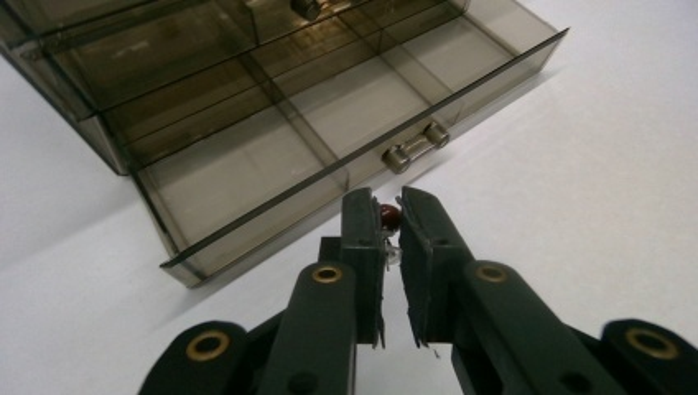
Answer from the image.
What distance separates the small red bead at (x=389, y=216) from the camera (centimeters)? 9.8 cm
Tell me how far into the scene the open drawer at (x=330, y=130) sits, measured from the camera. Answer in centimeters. 18.8 cm
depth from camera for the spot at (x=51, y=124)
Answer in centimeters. 18.5 cm
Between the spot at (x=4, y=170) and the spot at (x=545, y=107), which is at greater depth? the spot at (x=545, y=107)
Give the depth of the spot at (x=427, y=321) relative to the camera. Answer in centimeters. 7.8 cm
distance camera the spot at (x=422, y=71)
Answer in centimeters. 20.7 cm
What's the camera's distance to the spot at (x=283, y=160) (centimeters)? 17.7 cm
